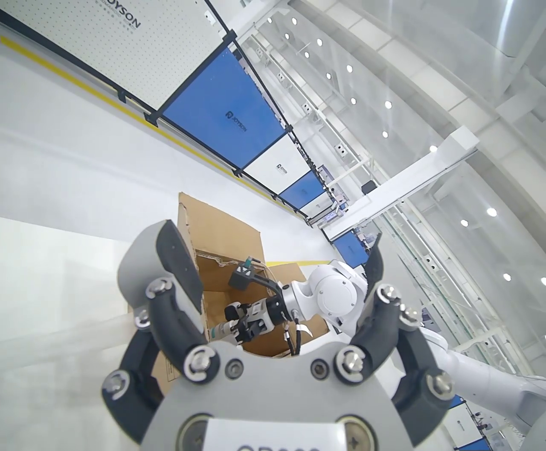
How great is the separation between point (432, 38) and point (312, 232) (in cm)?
671.0

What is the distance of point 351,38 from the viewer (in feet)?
22.065

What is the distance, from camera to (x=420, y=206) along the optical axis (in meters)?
7.523

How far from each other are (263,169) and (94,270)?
3420 mm

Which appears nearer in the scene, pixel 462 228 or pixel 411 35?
pixel 411 35

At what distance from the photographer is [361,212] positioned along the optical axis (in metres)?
7.076

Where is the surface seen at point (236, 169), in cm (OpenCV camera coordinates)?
(-67.1, -92.0, 332.7)

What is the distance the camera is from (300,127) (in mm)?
7086

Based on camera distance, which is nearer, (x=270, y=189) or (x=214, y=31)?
(x=214, y=31)

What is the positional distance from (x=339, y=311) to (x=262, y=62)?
357.55 inches

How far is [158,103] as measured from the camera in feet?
6.488

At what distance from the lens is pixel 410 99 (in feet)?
22.374

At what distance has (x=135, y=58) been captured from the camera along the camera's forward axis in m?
1.578

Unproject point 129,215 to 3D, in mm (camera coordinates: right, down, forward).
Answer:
(-927, -63, 1241)

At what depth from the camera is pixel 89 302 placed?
34.1cm

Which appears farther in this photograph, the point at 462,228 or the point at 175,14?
the point at 462,228

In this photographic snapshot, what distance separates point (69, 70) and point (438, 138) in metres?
8.812
